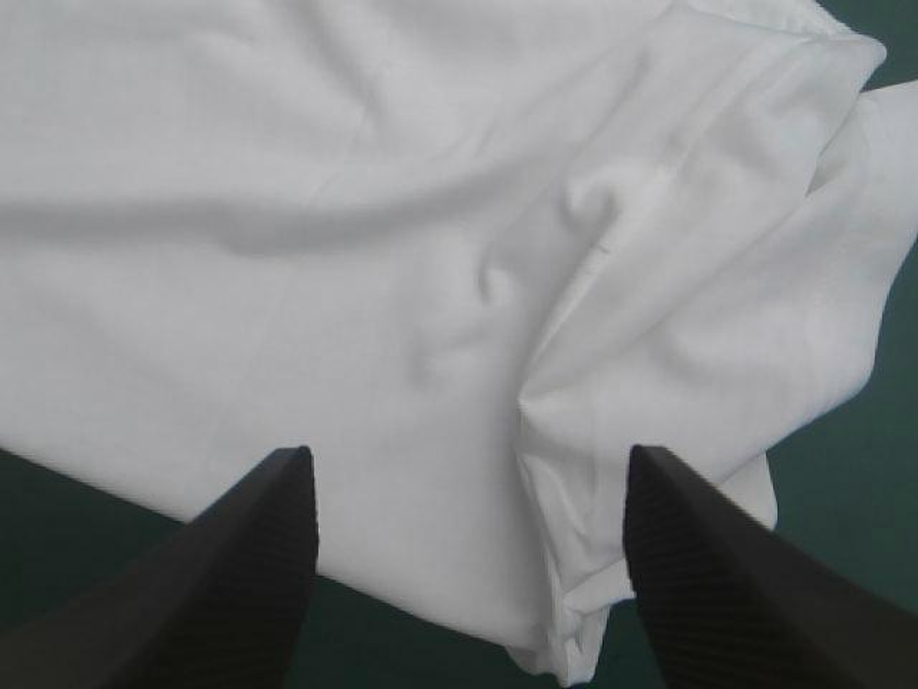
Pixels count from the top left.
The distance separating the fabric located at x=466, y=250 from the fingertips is 0.133 meters.
